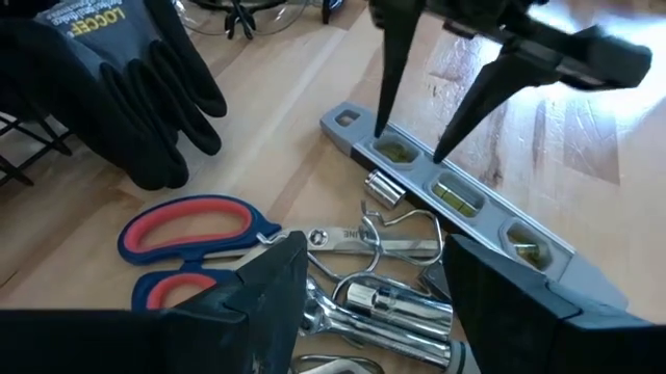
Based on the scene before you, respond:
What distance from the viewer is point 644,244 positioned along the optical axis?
0.759 feet

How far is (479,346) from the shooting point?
0.082 m

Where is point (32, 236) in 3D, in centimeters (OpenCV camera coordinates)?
(-18.1, 2.8, 19.9)

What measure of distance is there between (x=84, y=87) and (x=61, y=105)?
2.0 cm

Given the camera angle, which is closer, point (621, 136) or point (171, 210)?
point (171, 210)

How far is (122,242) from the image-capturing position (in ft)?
0.627

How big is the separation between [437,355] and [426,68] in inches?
10.00

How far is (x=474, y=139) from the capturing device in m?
0.274

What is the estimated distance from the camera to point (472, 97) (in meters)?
0.202

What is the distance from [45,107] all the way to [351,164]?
0.181 m

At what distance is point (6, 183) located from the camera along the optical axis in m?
0.217

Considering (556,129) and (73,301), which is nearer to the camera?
(73,301)

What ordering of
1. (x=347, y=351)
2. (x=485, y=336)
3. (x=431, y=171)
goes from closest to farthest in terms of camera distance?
(x=485, y=336) < (x=347, y=351) < (x=431, y=171)

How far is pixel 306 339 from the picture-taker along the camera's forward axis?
180 millimetres

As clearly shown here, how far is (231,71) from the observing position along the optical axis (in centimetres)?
29.5

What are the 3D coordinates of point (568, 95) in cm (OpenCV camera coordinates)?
(22.0, -9.0, 31.5)

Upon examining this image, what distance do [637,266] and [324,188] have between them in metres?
0.216

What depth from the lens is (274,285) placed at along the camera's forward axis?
2.85 inches

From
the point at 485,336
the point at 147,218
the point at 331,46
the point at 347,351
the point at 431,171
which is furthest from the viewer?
the point at 331,46

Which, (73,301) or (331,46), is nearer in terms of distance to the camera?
(73,301)

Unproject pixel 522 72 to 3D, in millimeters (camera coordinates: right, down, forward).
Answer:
(101, -64, 180)

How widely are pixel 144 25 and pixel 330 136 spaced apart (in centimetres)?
13.6

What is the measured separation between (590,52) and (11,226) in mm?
337
